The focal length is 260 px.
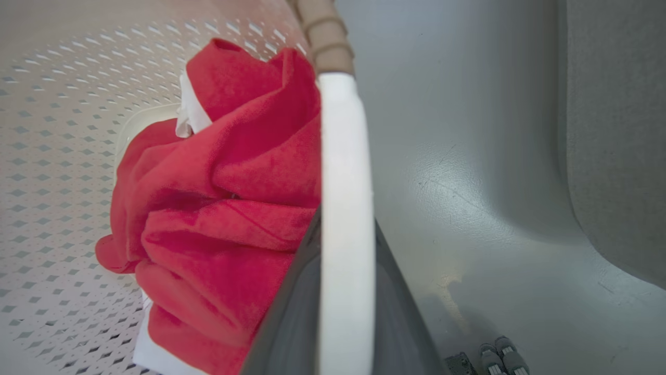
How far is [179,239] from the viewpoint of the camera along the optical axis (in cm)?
12.3
